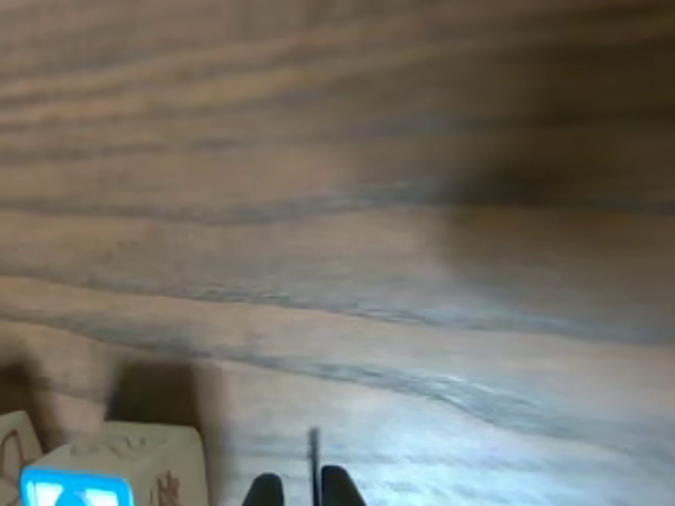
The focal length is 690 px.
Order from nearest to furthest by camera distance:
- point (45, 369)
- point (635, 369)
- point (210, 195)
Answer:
point (635, 369) < point (210, 195) < point (45, 369)

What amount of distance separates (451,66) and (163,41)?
0.212 ft

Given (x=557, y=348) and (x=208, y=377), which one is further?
(x=208, y=377)

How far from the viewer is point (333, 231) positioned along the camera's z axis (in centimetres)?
14.7

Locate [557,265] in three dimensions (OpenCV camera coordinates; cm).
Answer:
(4.1, 0.3, 13.4)

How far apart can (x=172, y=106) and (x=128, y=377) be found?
0.067 metres

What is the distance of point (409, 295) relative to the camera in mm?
143

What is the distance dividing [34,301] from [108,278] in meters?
0.025

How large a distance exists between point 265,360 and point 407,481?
41 millimetres

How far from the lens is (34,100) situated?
0.545ft

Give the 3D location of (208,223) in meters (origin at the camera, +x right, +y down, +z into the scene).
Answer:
(-0.030, -0.007, 0.155)

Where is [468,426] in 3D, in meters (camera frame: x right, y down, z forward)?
(0.027, 0.036, 0.143)

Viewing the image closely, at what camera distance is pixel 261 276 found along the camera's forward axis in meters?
0.153

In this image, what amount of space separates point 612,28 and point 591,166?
2.4 centimetres

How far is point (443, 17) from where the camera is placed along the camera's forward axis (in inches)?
5.32

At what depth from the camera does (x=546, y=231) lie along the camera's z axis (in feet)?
0.439

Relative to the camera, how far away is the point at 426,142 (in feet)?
0.455

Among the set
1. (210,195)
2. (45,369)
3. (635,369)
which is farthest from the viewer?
(45,369)

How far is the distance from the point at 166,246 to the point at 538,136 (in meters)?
0.085

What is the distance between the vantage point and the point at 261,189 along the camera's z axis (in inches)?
5.93

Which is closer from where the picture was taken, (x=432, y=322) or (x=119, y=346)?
(x=432, y=322)

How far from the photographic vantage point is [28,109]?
0.167m

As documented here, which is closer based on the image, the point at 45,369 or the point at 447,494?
the point at 447,494
